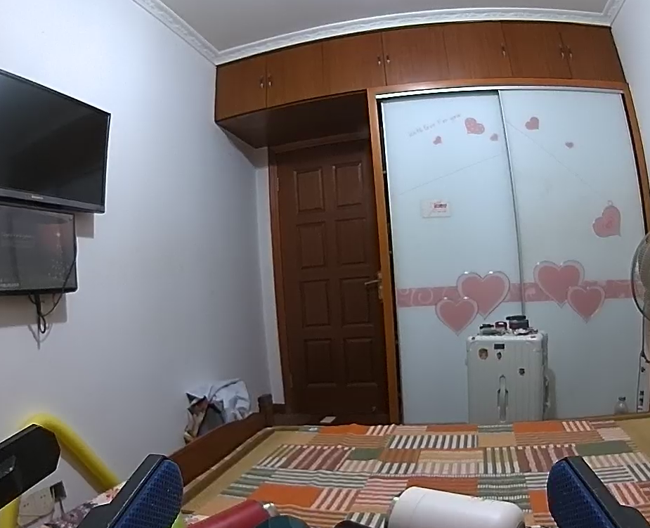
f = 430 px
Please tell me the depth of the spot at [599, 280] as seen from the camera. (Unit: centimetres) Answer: About 200.2 centimetres.
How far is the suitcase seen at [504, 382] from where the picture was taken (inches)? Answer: About 69.7 inches.
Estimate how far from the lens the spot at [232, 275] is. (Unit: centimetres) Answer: About 279.9 centimetres.
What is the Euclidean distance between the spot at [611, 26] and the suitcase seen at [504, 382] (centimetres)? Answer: About 230.3 centimetres.
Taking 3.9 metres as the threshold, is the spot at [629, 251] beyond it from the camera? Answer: No.
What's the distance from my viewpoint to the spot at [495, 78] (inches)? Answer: About 87.3 inches.
